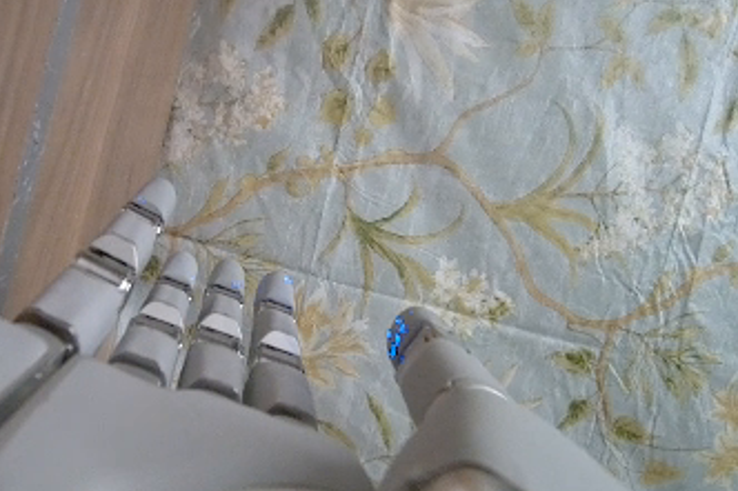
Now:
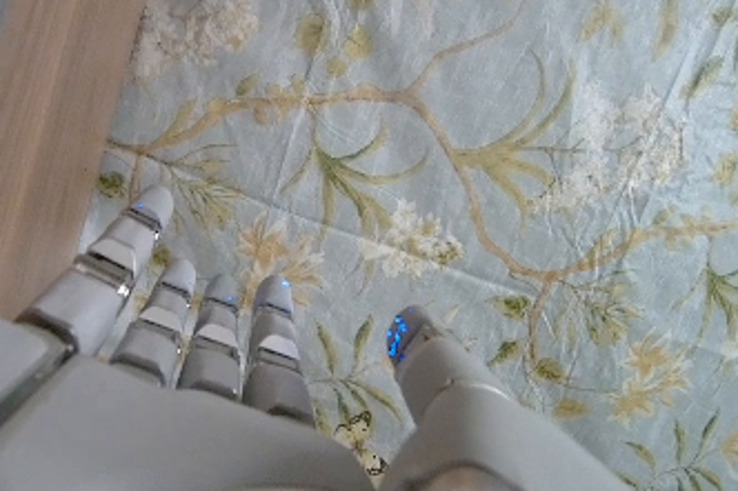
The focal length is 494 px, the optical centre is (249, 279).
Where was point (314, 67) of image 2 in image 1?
[342, 138]
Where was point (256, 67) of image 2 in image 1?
[285, 143]
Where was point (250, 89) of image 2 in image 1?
[280, 164]
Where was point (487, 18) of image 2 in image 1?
[507, 77]
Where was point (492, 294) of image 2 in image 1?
[551, 349]
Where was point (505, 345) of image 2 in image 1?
[574, 404]
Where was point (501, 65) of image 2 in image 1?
[527, 118]
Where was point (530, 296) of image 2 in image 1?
[593, 348]
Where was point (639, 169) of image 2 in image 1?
[686, 207]
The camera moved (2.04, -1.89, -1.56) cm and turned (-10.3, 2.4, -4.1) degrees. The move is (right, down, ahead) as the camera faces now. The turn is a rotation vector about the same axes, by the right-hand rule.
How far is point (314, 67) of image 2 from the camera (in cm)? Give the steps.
Same point in image 1: (342, 138)
Lens distortion: small, but non-square pixels can throw off triangulation
Depth by eye ≈ 46.5 cm
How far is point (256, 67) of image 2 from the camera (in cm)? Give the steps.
Same point in image 1: (285, 143)
Lens distortion: small, but non-square pixels can throw off triangulation
Depth by eye ≈ 46.8 cm
